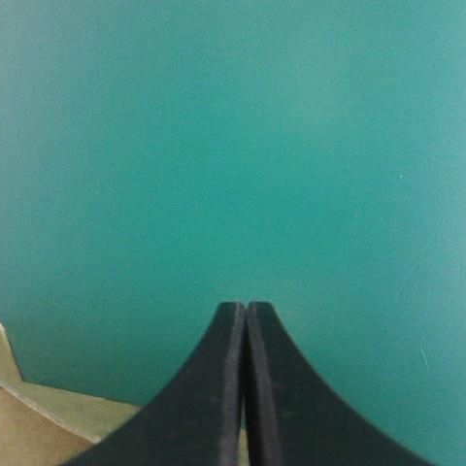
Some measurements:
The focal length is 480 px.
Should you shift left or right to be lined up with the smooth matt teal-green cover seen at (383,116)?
right
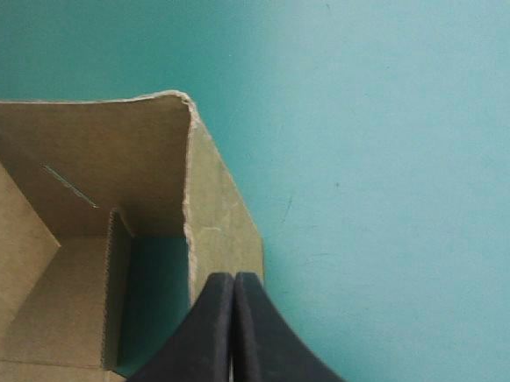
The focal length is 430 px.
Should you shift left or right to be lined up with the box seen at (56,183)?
left
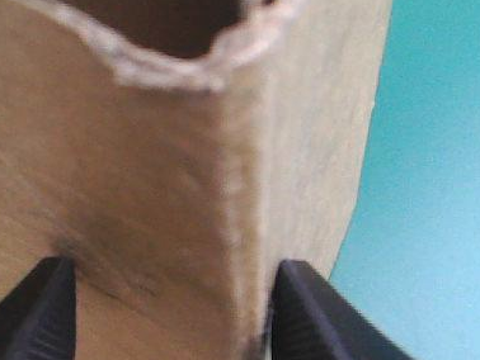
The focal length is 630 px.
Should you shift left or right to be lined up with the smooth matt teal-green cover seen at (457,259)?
right
